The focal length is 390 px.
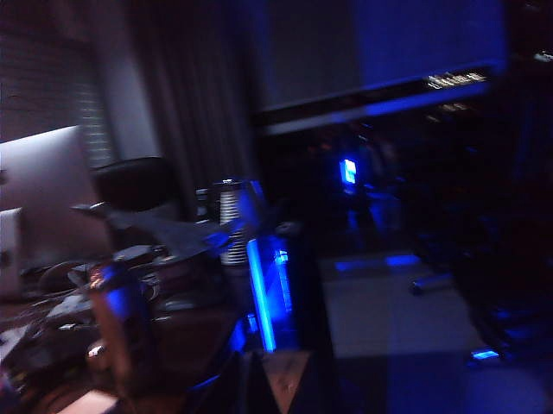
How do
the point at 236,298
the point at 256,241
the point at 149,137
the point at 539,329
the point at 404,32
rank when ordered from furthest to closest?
the point at 149,137 → the point at 404,32 → the point at 539,329 → the point at 236,298 → the point at 256,241

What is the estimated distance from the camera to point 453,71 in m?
2.726

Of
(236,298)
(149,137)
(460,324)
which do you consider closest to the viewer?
(236,298)

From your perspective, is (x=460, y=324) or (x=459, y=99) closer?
(x=460, y=324)

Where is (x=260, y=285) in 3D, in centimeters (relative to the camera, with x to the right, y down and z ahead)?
(-4.6, 17.5, 86.3)

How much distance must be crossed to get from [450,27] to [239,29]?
1.491 m

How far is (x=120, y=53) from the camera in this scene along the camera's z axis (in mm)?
2959

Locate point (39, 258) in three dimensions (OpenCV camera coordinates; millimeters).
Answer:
(-841, 183, 1372)

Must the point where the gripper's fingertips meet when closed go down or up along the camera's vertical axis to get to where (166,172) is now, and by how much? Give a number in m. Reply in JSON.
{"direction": "up", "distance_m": 0.224}

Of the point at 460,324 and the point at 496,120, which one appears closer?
the point at 460,324

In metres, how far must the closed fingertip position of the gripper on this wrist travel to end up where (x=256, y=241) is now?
0.749

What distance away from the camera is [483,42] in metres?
2.651

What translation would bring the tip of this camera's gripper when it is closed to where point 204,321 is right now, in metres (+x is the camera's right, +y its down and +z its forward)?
(-0.163, 0.221, 0.781)

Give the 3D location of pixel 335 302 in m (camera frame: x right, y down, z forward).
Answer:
(0.375, 0.670, 2.721)

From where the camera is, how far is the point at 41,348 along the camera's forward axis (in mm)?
823

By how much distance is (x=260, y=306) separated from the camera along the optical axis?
86.8 centimetres

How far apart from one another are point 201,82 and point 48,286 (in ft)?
6.425

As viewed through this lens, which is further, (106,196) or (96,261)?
(106,196)

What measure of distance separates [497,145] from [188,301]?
8.619 ft

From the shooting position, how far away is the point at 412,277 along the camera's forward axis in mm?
2881

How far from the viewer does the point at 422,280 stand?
8.708ft

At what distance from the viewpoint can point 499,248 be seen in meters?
1.789

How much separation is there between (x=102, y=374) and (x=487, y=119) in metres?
2.912

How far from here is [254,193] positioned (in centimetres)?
128.4

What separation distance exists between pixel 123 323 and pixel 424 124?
108.39 inches

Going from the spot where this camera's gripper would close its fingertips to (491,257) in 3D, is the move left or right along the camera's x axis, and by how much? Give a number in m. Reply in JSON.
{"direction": "right", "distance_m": 0.926}

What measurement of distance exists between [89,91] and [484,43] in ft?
9.229
